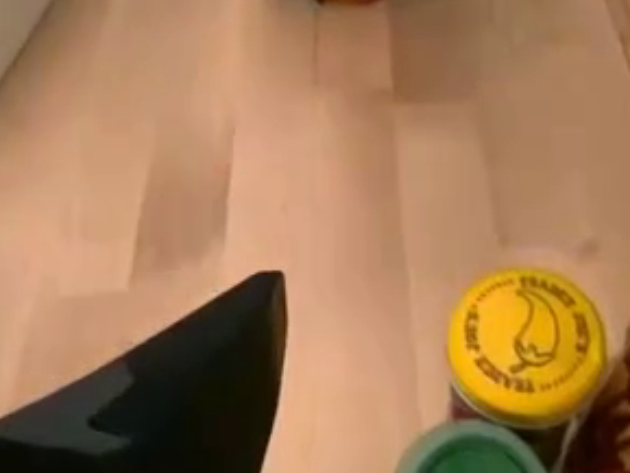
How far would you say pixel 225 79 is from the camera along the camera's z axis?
432 mm

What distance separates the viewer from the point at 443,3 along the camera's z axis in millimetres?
441

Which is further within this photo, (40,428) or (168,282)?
(168,282)

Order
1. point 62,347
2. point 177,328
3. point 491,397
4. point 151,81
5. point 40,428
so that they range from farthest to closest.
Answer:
point 151,81 > point 62,347 > point 491,397 > point 177,328 > point 40,428

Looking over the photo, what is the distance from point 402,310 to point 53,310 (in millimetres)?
172

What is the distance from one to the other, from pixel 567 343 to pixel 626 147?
20.1cm

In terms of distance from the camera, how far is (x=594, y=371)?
0.204 m

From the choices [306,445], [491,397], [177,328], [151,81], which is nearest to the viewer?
[177,328]

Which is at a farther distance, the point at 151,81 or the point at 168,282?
the point at 151,81

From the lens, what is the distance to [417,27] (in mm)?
432

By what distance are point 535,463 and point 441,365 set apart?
0.128 m

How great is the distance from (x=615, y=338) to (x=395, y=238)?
0.378 feet

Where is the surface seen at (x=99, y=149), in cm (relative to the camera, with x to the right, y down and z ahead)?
(-12.3, -5.1, 41.6)

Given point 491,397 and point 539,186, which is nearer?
point 491,397

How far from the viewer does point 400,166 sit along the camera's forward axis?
380 mm

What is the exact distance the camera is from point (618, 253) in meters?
0.336

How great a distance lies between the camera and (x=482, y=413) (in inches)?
8.32

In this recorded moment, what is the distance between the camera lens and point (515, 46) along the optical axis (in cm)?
41.3

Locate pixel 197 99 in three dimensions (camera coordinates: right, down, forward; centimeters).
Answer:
(-6.9, -8.3, 42.6)

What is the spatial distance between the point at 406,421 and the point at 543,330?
0.117 m

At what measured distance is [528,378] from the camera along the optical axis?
0.205 m

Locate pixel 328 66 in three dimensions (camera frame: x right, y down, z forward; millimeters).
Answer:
(8, -104, 426)
